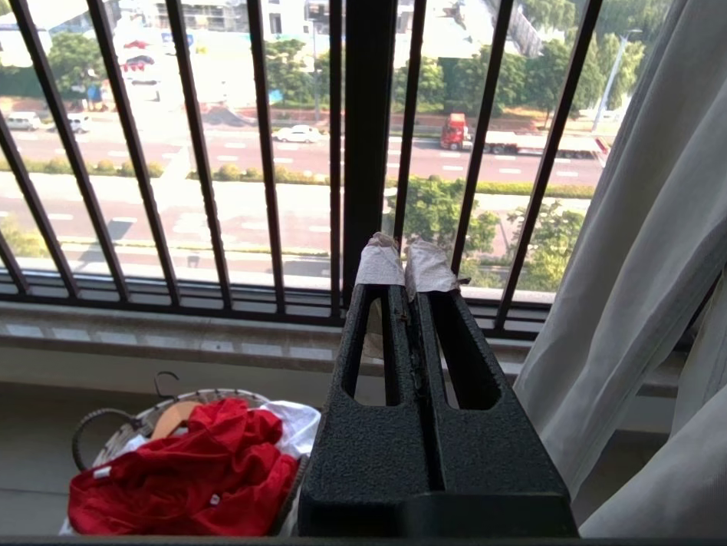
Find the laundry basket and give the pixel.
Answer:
[117, 440]

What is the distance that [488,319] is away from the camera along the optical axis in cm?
117.1

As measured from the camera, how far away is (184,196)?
1.087 metres

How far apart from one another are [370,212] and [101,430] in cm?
103.8

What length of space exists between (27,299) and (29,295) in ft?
0.050

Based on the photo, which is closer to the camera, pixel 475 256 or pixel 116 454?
pixel 116 454

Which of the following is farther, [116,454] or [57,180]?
[57,180]

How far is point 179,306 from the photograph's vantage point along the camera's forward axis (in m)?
1.219

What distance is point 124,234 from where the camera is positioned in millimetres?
1175

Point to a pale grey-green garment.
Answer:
(711, 265)

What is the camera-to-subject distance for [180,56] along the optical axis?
0.876 m

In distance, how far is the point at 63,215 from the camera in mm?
1142

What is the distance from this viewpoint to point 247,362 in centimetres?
118.1

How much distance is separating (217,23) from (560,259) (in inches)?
31.85

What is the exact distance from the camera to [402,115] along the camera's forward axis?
87.5 cm

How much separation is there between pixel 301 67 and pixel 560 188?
1.752ft

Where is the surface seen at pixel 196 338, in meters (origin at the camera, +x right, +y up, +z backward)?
(-0.408, -0.158, -1.207)

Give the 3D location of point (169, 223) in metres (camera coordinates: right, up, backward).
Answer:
(-0.448, 0.114, -1.142)
